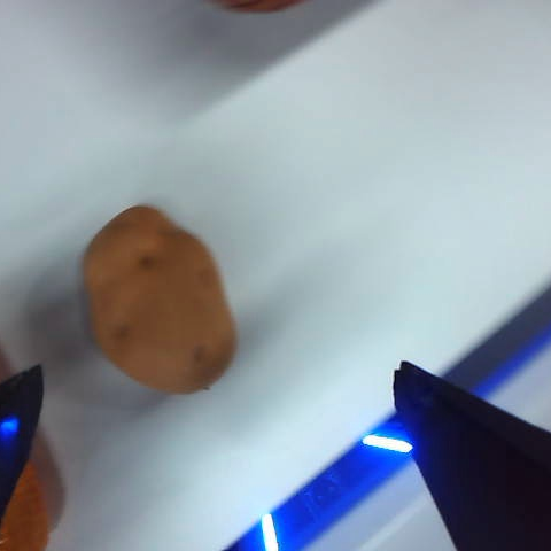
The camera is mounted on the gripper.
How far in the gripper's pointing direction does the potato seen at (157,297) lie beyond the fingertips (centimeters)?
Roughly 8.8 cm.
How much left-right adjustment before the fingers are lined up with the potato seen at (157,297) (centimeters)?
2.7 cm to the left, roughly.
